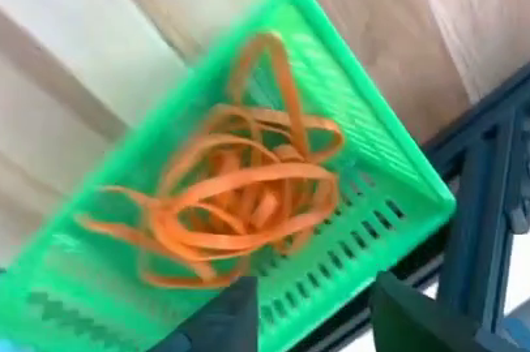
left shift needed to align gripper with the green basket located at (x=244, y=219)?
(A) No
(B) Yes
B
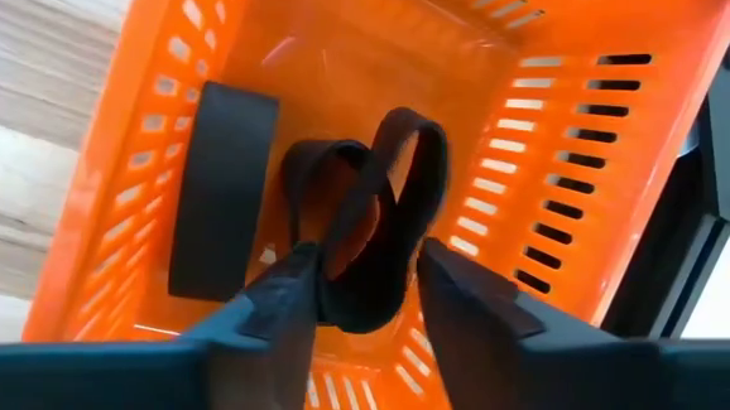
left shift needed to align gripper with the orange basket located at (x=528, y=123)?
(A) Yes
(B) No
B
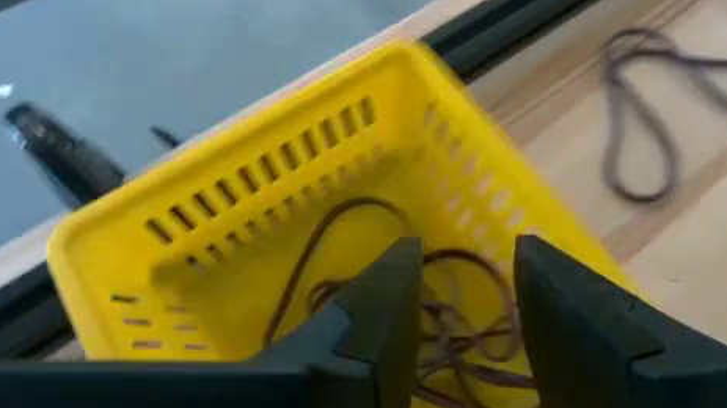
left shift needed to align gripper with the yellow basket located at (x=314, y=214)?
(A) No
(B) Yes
B
